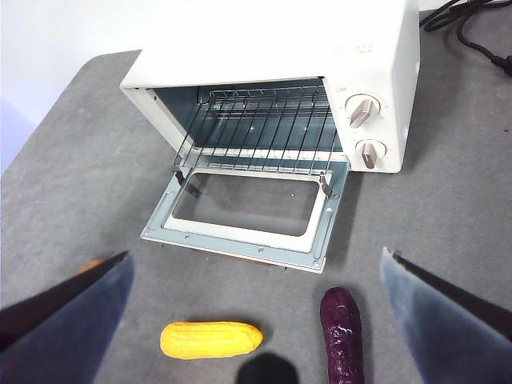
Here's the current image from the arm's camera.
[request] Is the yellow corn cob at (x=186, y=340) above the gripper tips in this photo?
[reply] No.
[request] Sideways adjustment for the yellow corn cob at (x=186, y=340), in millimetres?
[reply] 92 mm left or so.
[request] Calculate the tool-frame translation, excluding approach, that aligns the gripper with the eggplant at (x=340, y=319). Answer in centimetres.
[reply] The gripper should go 8.5 cm right and 19.9 cm down.
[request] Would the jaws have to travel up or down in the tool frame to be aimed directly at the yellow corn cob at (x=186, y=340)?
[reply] Shift down.
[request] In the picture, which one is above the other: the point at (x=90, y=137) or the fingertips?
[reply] In the picture, the point at (x=90, y=137) is above the fingertips.
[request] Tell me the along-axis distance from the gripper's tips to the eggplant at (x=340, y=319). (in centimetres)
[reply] 19.9 cm forward.
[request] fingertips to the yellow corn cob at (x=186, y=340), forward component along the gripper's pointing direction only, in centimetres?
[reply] About 22.8 cm along the axis.
